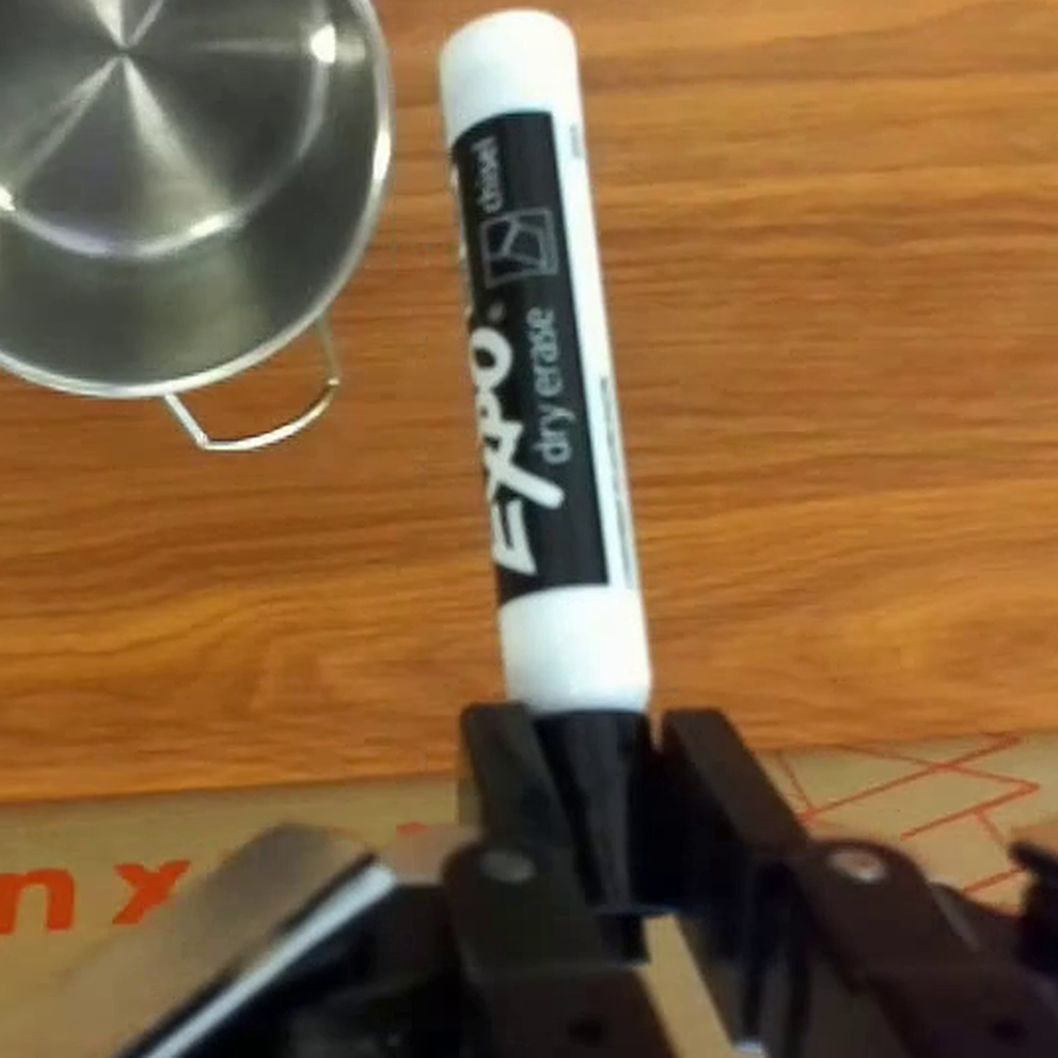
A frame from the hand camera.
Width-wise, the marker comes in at 17mm.
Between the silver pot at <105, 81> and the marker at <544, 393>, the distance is 183mm.
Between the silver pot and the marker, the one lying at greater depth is the silver pot.
